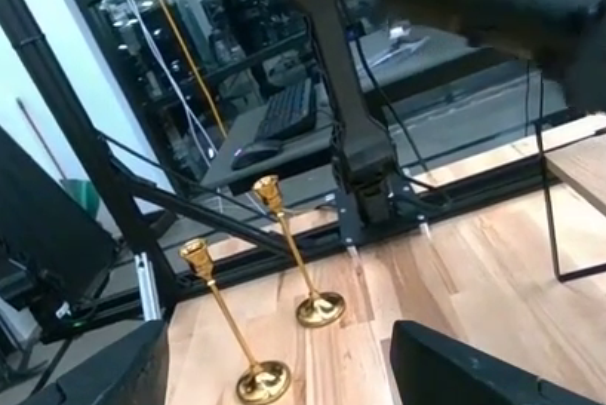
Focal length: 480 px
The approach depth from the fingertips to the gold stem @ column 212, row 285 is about 35.7cm.
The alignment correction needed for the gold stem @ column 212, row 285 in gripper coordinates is 4.3cm left and 14.8cm down.
